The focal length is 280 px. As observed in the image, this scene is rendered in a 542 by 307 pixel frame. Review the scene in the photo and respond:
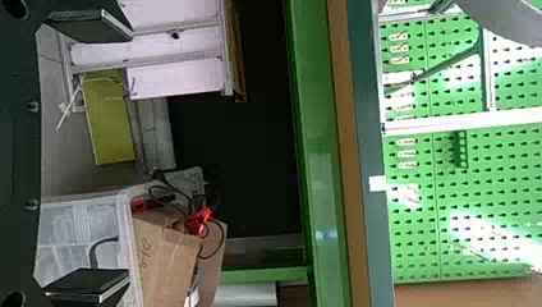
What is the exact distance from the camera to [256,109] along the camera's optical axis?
127.1 cm

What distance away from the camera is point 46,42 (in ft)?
2.688

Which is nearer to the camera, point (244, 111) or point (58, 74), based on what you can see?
point (58, 74)

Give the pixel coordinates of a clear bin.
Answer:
(83,230)

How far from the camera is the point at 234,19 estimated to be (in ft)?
3.260

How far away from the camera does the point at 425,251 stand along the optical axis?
1.210 meters

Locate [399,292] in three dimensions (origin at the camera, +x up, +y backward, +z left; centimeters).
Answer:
(-58.4, -117.3, -54.4)

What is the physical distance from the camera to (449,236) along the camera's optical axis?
1.199 metres

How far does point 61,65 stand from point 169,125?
455mm

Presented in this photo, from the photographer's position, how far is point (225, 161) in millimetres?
1295

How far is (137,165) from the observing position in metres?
1.199

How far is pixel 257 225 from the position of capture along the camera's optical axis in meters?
1.321

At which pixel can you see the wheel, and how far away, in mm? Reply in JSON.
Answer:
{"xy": [511, 18], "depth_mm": 250}

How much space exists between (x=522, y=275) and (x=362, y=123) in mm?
1415

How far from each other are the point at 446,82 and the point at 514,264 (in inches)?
33.27

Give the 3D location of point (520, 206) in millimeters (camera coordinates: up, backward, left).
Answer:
(-218, -1175, -1070)

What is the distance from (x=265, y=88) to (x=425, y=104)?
697 millimetres

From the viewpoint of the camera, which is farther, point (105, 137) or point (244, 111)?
point (244, 111)

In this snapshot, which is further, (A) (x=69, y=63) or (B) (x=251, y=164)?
(B) (x=251, y=164)
